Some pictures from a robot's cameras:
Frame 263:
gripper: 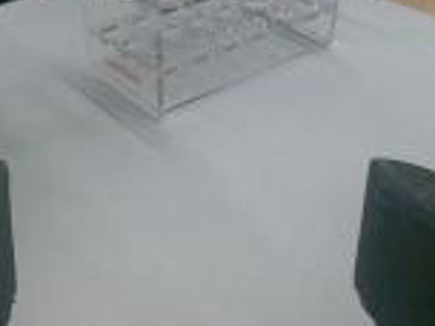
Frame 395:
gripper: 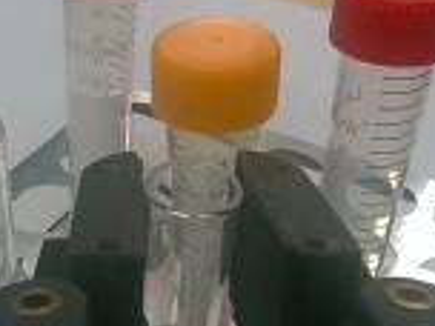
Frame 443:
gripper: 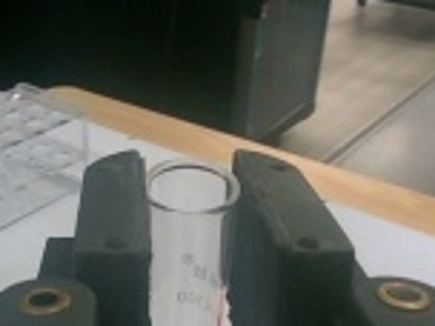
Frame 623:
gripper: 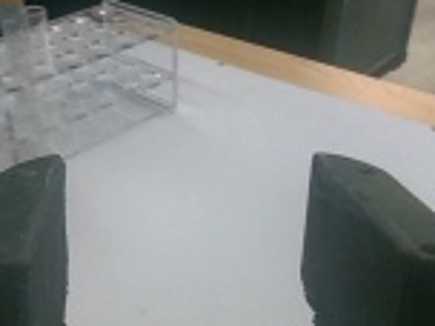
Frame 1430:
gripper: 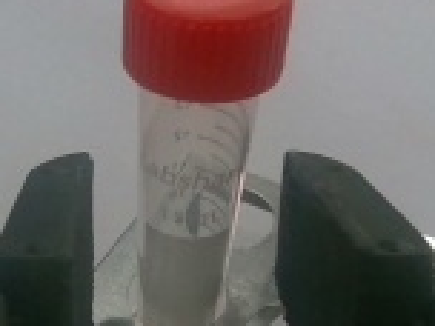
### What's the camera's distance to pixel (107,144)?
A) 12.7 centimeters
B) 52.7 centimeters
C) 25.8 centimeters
C)

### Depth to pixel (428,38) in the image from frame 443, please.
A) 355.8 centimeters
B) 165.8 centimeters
A)

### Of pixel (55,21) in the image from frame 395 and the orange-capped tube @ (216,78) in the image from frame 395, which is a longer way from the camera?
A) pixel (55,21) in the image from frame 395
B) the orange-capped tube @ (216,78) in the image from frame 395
A)

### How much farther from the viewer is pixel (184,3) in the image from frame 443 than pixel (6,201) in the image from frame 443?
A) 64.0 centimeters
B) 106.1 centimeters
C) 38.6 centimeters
B)

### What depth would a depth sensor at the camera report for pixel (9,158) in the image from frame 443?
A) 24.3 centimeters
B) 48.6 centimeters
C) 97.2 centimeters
B)

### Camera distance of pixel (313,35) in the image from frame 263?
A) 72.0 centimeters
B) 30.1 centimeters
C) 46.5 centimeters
C)

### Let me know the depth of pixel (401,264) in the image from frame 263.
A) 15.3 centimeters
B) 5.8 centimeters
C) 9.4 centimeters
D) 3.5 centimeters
C)

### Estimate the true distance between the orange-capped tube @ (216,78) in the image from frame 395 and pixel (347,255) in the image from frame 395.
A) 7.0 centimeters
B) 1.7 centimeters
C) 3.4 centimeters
C)

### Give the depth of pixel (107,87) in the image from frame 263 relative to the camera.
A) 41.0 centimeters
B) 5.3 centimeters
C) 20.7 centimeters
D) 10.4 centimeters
A)

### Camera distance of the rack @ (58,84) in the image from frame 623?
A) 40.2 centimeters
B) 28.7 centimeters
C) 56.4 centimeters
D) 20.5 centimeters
A)

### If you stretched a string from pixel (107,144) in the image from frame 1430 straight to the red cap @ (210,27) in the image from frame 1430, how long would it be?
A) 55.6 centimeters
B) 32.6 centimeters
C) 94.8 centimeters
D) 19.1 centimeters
D)

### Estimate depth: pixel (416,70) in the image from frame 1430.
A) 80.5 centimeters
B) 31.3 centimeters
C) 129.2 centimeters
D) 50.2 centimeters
B)

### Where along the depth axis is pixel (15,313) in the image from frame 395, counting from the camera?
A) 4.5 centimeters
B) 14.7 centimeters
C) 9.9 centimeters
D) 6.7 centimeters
D)

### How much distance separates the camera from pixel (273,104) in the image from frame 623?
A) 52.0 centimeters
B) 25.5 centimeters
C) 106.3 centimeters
A)

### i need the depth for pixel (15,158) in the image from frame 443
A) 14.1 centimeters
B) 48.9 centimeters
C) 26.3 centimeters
B)

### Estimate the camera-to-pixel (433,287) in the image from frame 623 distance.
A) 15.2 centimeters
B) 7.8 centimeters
B)

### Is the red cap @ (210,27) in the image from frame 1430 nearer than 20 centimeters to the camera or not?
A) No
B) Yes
B)

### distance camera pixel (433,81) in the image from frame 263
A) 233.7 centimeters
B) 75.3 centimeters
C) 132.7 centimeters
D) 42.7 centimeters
D)

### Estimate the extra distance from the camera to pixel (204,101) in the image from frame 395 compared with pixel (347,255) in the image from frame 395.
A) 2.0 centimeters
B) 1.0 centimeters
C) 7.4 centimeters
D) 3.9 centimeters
A)

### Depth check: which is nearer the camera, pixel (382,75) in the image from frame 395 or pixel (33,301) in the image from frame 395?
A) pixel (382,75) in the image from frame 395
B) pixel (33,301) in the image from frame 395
B)

